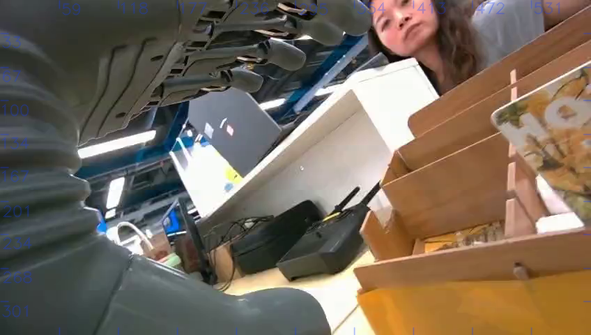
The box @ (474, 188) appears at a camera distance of 7.6 inches.
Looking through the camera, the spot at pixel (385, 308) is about 7.0 inches away.
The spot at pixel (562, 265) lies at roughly 4.2 inches from the camera.
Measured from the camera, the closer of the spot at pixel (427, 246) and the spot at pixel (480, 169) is the spot at pixel (480, 169).
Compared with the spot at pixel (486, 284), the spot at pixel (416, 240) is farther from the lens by 4.1 inches.
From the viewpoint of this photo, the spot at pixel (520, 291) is 4.7 inches away.
